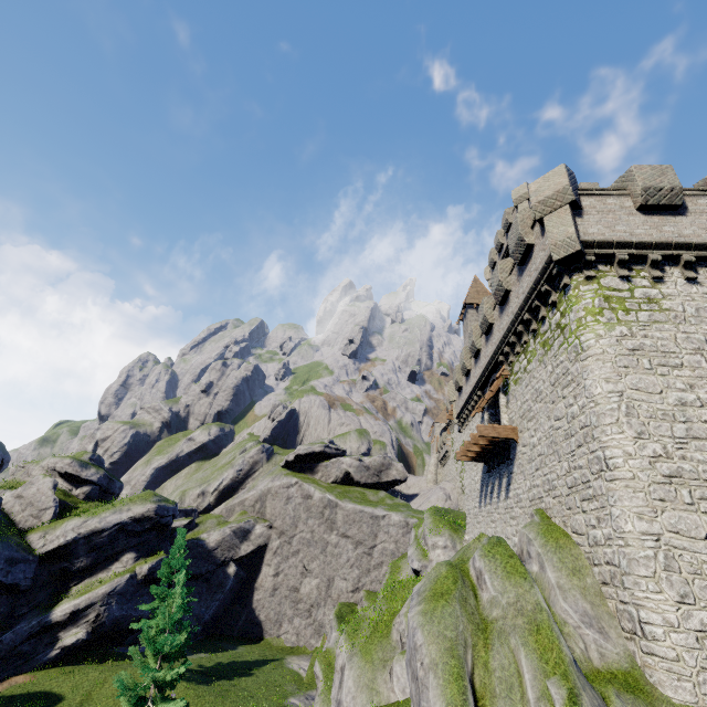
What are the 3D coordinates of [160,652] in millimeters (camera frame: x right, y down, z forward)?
(-10216, 15836, 18734)

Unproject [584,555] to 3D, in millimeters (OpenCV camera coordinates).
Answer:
(6777, 5904, 10352)

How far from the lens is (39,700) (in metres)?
24.3

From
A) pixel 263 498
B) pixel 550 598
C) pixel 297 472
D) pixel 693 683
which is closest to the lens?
pixel 693 683

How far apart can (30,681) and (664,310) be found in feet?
144

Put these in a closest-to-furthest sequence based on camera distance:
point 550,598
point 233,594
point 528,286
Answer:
point 550,598 < point 528,286 < point 233,594

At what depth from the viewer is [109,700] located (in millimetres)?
25328

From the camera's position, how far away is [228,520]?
4856 centimetres

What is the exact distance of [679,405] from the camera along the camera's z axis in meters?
9.69

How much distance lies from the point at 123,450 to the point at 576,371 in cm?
8024

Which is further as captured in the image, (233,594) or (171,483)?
(171,483)

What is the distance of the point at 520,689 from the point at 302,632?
41377mm

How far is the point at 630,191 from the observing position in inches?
511

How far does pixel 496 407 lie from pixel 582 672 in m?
14.7

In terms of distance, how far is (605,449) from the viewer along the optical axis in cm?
974

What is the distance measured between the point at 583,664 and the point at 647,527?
11.4 ft

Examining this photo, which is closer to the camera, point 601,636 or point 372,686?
point 601,636

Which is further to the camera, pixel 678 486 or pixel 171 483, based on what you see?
pixel 171 483

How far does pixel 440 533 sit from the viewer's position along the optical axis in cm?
2753

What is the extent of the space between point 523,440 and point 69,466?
4675 centimetres

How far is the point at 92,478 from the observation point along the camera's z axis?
132 ft

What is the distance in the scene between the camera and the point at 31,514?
33.2m

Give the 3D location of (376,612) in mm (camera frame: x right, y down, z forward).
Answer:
(1328, 15194, 20734)
